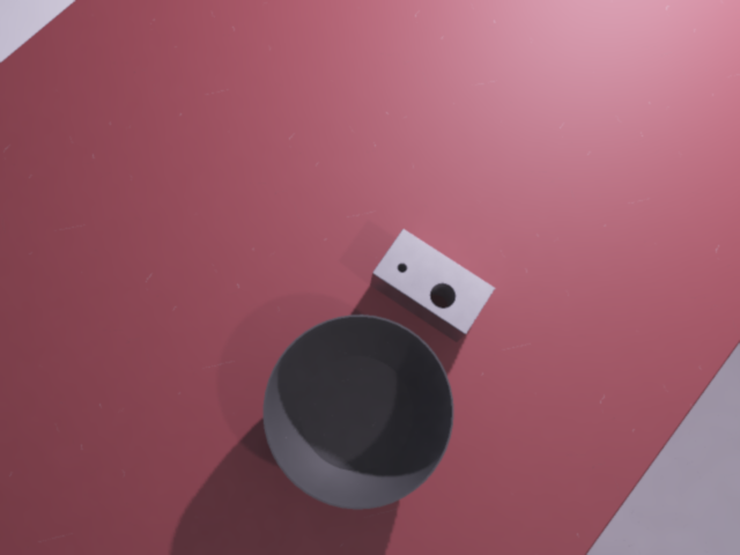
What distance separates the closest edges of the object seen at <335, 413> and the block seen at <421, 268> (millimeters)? 28 millimetres
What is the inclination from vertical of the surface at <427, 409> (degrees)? 32 deg
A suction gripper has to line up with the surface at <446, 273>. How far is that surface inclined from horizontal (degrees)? 0 deg
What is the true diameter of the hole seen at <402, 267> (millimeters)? 8 millimetres
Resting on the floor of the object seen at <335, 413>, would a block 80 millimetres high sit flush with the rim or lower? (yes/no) no
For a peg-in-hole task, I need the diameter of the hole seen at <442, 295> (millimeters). 21 millimetres
